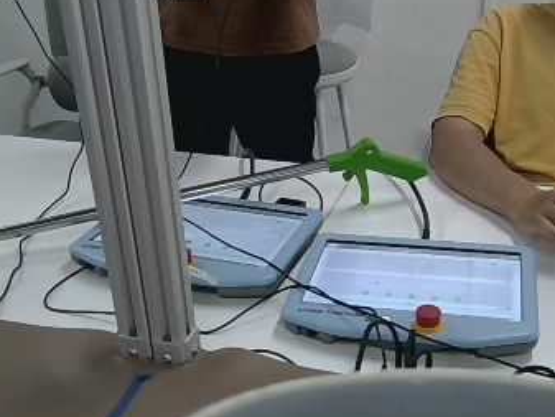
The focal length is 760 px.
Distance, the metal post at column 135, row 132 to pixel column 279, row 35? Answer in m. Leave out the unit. 1.112
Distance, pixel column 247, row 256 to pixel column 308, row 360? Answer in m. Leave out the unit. 0.209
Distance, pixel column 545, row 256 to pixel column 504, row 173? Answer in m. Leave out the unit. 0.173
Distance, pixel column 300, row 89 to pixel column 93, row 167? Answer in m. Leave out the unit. 1.153
